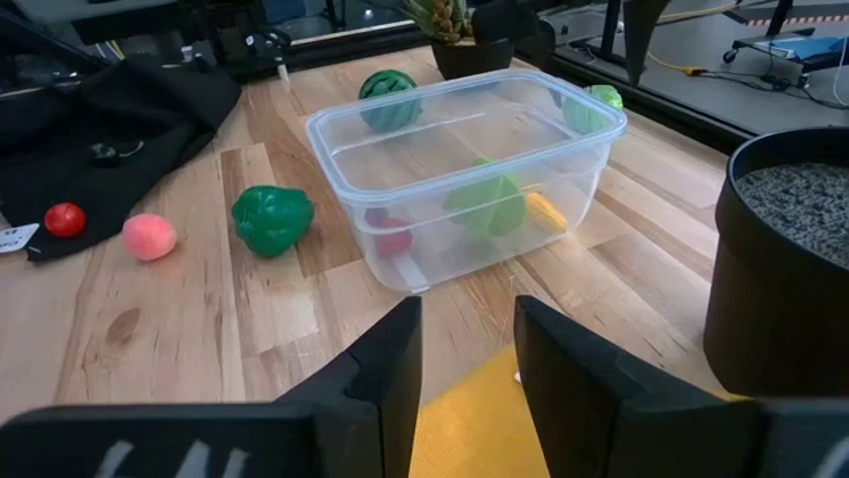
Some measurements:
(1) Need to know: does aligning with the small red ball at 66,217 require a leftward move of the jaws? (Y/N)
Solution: Y
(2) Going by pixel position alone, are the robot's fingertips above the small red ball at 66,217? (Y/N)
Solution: N
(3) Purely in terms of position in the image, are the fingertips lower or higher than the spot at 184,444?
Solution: higher
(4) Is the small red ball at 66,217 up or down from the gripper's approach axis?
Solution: down
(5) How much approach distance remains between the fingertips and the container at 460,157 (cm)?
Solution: 26.2
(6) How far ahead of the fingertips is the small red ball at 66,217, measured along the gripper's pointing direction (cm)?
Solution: 21.9
